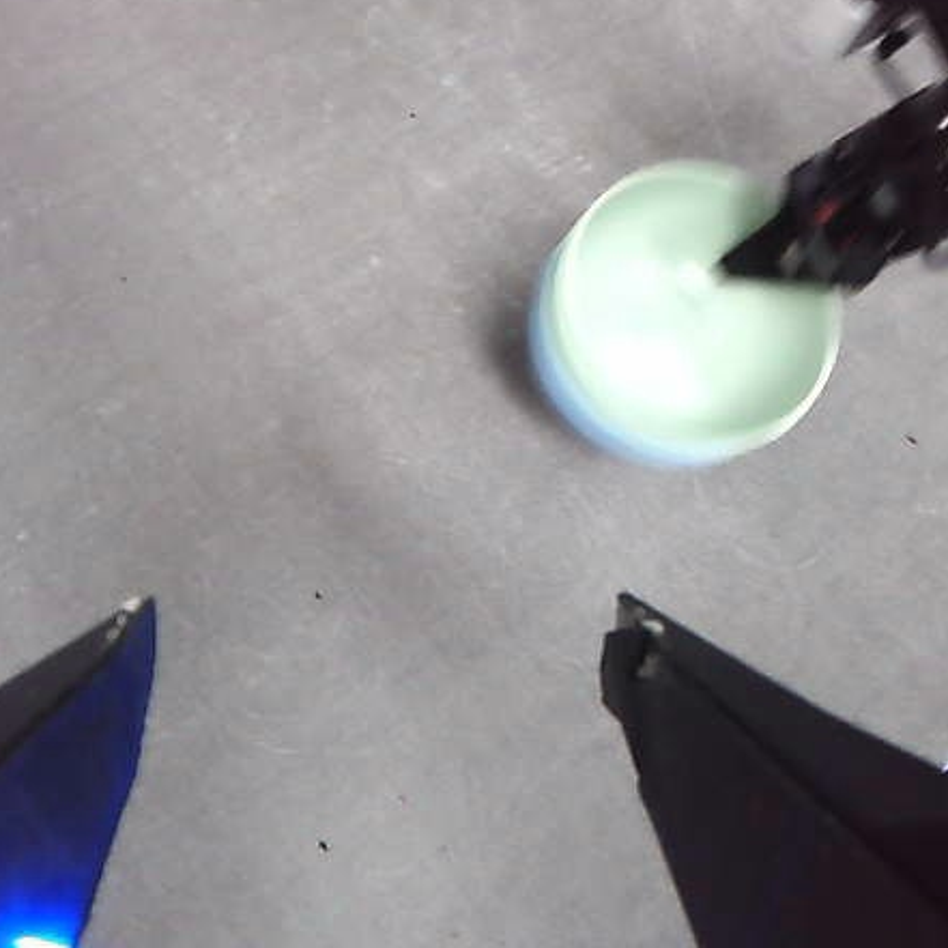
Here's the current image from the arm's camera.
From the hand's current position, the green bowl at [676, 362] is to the right.
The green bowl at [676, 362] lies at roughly 51 centimetres from the camera.
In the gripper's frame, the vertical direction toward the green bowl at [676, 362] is down.
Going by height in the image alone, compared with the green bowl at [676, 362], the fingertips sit lower.
